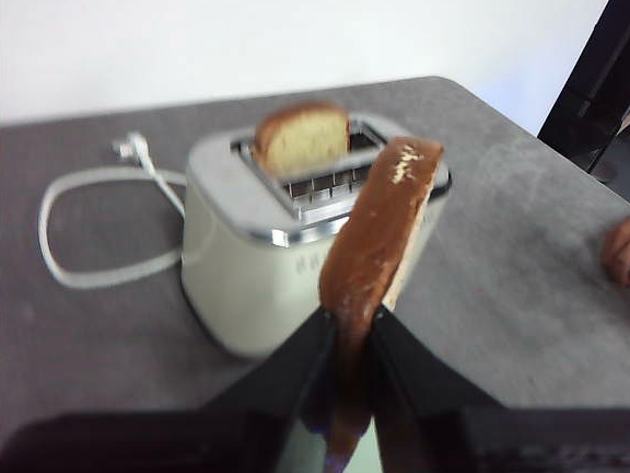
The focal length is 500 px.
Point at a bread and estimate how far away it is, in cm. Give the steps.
Location: (301, 137)
Edge pixels: (290, 107), (310, 166)
Span in pixels = √((310 - 290)² + (166 - 107)²) = 62 px
Real span ≈ 6.1 cm
Distance from the camera = focal length · real span / span in pixels = 500 · 6.1 / 62 = 49.2 cm
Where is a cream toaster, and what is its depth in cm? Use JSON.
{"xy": [259, 232], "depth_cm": 38.2}
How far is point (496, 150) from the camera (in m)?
0.972
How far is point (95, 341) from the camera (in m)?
0.478
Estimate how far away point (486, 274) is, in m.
0.683
